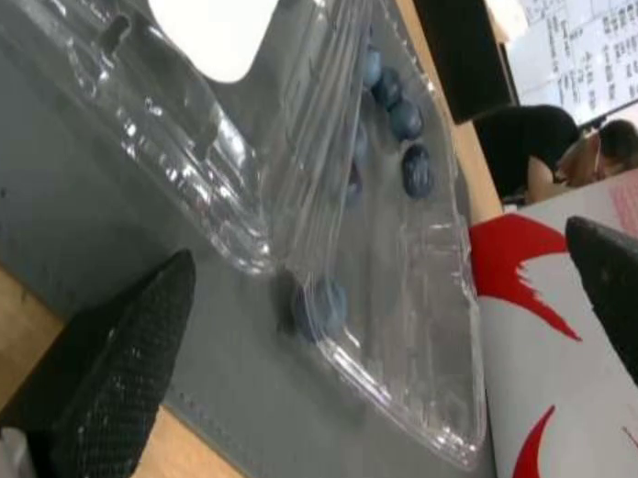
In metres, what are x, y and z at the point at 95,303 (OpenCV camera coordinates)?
(-0.052, 0.011, 0.107)

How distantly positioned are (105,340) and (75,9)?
7.1 centimetres

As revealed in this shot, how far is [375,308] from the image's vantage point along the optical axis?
0.23 metres

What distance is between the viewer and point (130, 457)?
3.56 inches

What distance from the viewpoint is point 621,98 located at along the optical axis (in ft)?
8.54

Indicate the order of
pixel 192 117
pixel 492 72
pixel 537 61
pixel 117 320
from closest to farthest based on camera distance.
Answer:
pixel 117 320 → pixel 192 117 → pixel 492 72 → pixel 537 61

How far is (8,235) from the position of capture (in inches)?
3.71

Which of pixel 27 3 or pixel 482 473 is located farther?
pixel 482 473

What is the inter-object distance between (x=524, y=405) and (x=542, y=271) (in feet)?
0.32

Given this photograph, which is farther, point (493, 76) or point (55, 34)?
point (493, 76)

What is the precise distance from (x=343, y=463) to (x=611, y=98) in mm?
3117

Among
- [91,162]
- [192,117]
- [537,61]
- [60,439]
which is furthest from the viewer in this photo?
[537,61]

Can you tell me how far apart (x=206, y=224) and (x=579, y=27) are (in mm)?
2950

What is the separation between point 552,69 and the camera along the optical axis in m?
2.65

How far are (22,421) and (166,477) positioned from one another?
1.92 inches

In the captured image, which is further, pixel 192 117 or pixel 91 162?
pixel 192 117

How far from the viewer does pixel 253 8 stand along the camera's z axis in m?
0.15

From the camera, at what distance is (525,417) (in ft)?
1.19

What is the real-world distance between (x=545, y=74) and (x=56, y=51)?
3060mm

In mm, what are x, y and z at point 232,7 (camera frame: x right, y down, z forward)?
(-27, -56, 141)

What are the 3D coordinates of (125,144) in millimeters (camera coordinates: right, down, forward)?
(-52, -19, 123)

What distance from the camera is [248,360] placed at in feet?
0.48

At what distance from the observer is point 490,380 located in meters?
0.40
